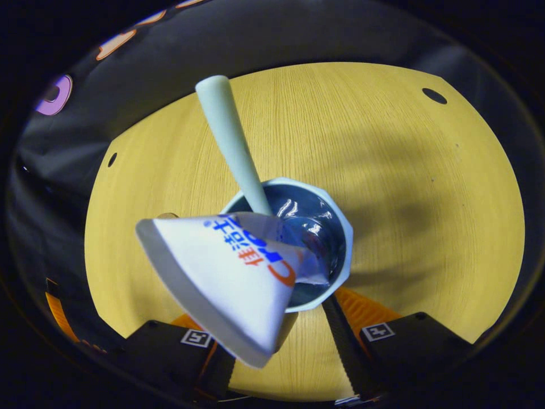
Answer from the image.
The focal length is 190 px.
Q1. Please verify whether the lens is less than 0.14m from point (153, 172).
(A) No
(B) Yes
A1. A

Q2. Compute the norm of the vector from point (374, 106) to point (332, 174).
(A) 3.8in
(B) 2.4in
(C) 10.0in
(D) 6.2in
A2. D

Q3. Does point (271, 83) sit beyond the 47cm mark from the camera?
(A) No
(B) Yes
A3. A

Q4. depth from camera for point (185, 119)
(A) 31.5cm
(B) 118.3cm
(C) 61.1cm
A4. A

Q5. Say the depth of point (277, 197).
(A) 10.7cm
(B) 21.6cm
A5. A

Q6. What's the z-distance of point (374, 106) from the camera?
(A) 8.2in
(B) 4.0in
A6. A

